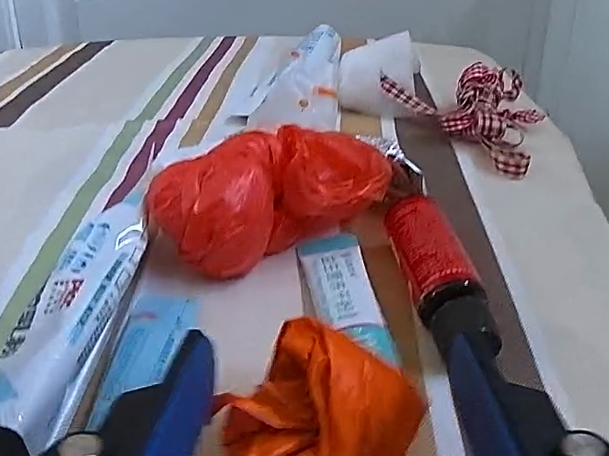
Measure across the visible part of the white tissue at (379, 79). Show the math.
Physical size ≈ 4.7 cm
Opposite edges: (379, 39), (379, 115)
Size in the image = 115 − 39 = 76 px
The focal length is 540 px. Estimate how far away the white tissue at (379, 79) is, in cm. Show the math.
Depth = focal length × physical size / size in the image = 540 × 4.7 / 76 = 33.4 cm
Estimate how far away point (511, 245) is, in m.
0.219
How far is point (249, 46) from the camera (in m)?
0.465
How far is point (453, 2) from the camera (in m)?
0.753
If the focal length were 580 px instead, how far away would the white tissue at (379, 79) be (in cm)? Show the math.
Depth = focal length × physical size / size in the image = 580 × 4.7 / 76 = 35.9 cm
